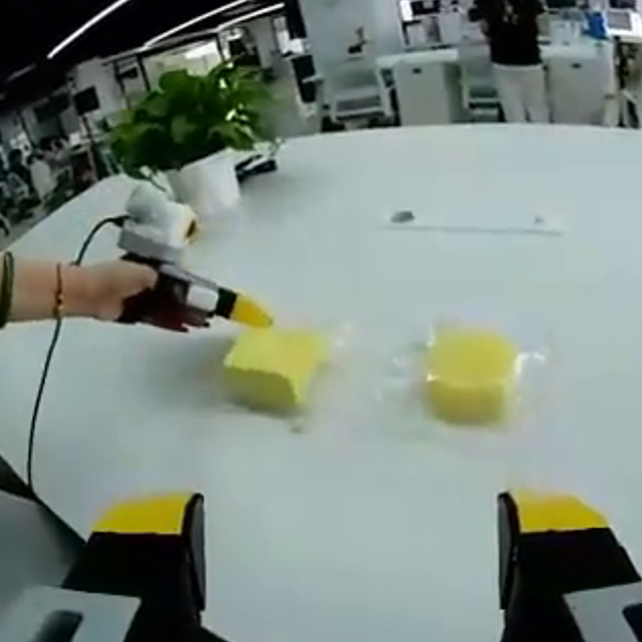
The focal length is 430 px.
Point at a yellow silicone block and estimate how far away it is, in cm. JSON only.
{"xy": [471, 361], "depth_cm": 34.9}
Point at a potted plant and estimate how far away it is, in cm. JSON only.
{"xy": [186, 127], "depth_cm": 70.7}
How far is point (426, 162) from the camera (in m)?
0.874
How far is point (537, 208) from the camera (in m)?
0.613
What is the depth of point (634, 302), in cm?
40.4
